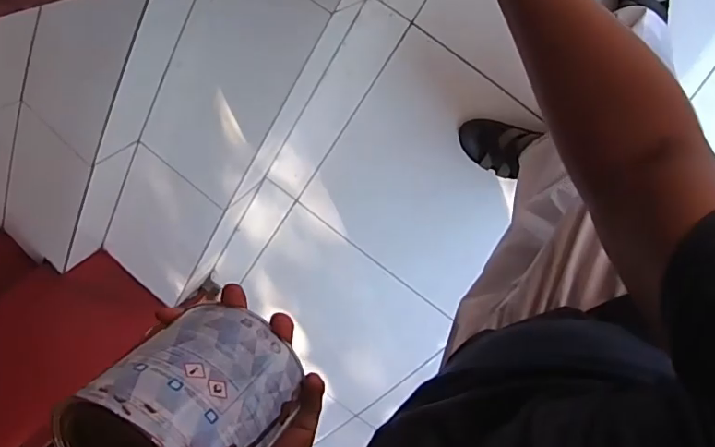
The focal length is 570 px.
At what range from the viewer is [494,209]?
1.32 meters

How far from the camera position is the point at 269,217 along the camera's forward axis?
1.60 metres

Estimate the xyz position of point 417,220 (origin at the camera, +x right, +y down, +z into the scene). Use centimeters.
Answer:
(14.9, -0.6, 142.0)

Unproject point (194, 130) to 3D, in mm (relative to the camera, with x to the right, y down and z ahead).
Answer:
(-391, -219, 1314)

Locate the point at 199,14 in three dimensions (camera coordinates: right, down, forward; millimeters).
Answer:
(-346, -459, 1160)

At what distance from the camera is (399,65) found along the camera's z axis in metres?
1.25

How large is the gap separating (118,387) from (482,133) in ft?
3.58

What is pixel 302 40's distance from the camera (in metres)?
1.12

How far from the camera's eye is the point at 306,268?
1644mm

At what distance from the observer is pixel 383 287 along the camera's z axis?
1568mm

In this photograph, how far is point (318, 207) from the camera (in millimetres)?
1522

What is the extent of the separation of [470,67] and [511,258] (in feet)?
1.80

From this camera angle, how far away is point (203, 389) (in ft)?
0.92

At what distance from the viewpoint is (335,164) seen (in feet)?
4.71
